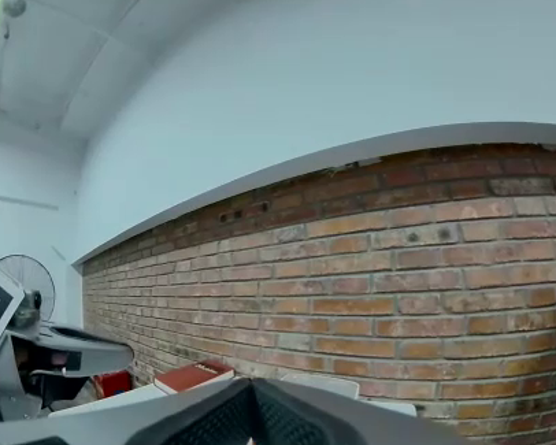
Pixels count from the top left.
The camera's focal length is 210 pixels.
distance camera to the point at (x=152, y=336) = 86.4 centimeters
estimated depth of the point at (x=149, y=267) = 98.3 centimeters
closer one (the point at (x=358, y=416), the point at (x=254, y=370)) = The point at (x=358, y=416)
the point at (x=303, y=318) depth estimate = 56.7 centimeters
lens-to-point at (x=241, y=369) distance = 60.4 centimeters
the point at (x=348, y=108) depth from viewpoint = 50.8 centimeters
